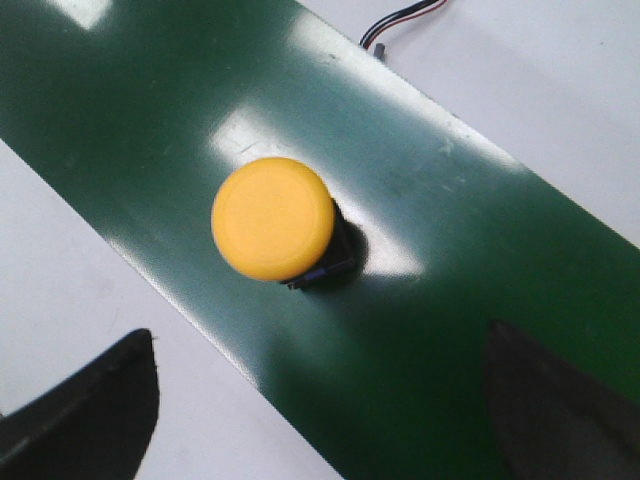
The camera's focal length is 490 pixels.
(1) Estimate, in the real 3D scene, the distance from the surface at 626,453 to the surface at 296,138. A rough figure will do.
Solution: 0.18 m.
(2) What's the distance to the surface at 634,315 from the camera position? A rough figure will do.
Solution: 0.19 m.
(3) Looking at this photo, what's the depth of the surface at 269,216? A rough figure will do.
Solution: 0.14 m.
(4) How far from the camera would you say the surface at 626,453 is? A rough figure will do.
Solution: 0.07 m.
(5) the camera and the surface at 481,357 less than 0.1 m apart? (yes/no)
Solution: No.
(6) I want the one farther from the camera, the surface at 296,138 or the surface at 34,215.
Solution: The surface at 34,215.
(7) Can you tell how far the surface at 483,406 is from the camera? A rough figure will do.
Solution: 0.20 m.
